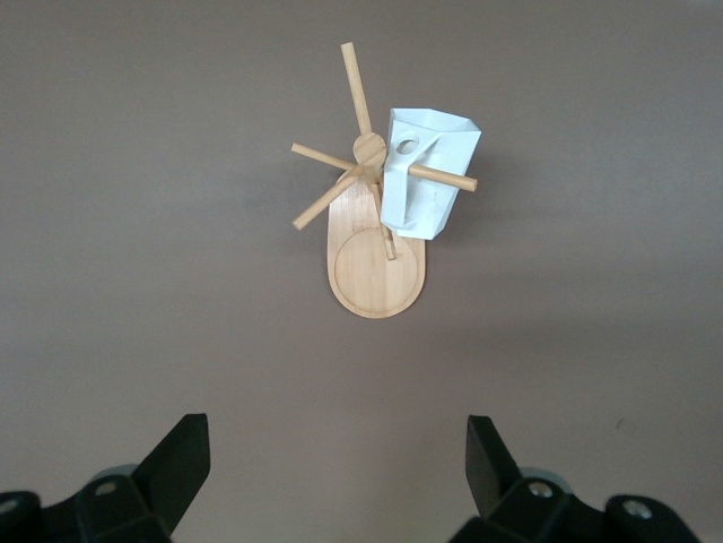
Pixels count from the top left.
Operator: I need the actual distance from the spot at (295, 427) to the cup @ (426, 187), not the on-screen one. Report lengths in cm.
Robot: 44.7 cm
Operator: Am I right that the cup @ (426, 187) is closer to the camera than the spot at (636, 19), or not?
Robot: yes
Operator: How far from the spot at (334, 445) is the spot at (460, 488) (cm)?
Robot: 20.0 cm
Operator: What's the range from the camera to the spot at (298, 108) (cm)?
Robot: 61.1 cm
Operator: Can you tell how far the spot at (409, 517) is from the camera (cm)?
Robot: 66.6 cm
